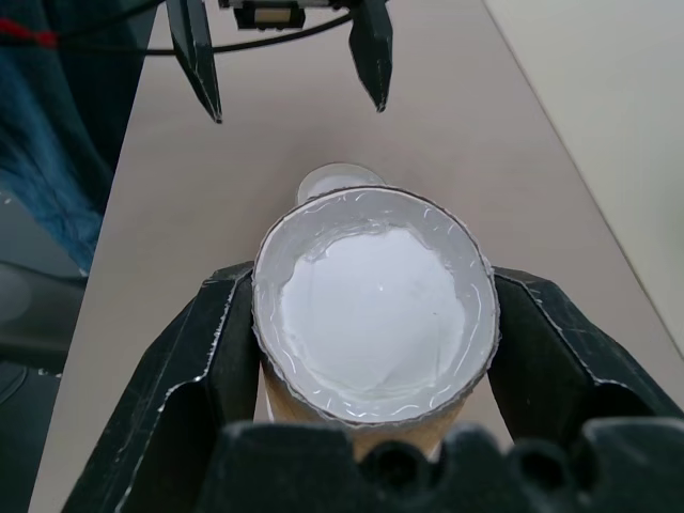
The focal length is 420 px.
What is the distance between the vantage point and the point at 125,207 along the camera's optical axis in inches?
12.57

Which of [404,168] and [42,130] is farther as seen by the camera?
[42,130]

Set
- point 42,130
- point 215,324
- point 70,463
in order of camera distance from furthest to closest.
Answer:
point 42,130
point 70,463
point 215,324

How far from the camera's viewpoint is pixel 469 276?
88mm

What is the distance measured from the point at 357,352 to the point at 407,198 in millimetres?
38

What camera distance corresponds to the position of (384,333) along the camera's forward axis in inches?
3.33

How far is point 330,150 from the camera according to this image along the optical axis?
361 mm

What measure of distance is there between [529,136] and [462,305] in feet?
1.20

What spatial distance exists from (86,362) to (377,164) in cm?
25.6

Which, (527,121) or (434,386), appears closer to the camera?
(434,386)

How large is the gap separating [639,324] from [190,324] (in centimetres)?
32.0

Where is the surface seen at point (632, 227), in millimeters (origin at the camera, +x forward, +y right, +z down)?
(337, 238, -22)

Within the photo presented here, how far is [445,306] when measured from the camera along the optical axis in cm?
8.6

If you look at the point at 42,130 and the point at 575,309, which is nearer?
the point at 575,309

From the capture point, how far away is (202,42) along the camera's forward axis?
7.07 inches

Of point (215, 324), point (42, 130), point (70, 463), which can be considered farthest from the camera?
point (42, 130)

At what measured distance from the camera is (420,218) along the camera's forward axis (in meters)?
0.10

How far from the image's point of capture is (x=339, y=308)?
3.44 inches

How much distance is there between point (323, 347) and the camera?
0.08m

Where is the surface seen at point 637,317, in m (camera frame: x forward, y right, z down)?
(0.291, 0.209, 0.044)

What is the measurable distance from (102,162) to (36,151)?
99 millimetres

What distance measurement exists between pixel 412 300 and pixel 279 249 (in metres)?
0.03

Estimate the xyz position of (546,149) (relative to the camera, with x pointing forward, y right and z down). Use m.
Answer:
(0.385, 0.192, -0.097)
